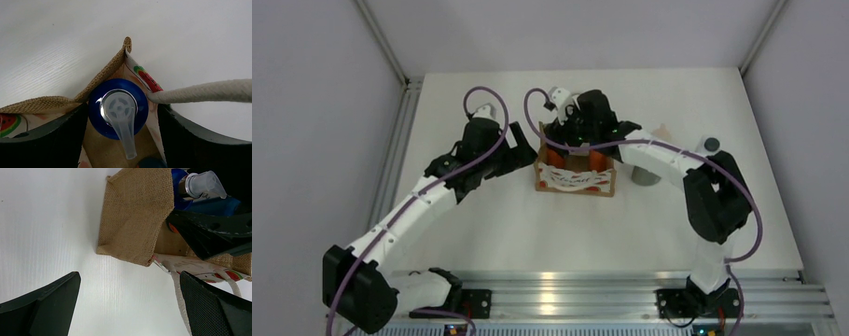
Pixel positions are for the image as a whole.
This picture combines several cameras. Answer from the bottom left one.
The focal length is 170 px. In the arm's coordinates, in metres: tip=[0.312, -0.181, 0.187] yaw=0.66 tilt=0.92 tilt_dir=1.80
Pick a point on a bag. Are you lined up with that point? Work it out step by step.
Bag: pixel (133, 213)
Going straight down, the gripper lands at: (82, 259)
Offset right in the picture ≈ 0.057 m
Offset up in the picture ≈ 0.071 m
Picture right, in the arm's axes = (cos(yaw), sin(yaw)) = (cos(0.66), sin(0.66)) = (0.790, 0.613)
Picture up, in the arm's axes = (-sin(yaw), cos(yaw)) = (-0.613, 0.790)
Move = offset right × picture right + offset up × picture up = 0.057 × (0.790, 0.613) + 0.071 × (-0.613, 0.790) = (0.002, 0.091) m
Target = tip + move = (0.312, -0.181) + (0.002, 0.091) = (0.314, -0.090) m
Distance to move = √(0.002² + 0.091²) = 0.091 m
Lined up (within 0.02 m)? 0.091 ≥ 0.02, so no
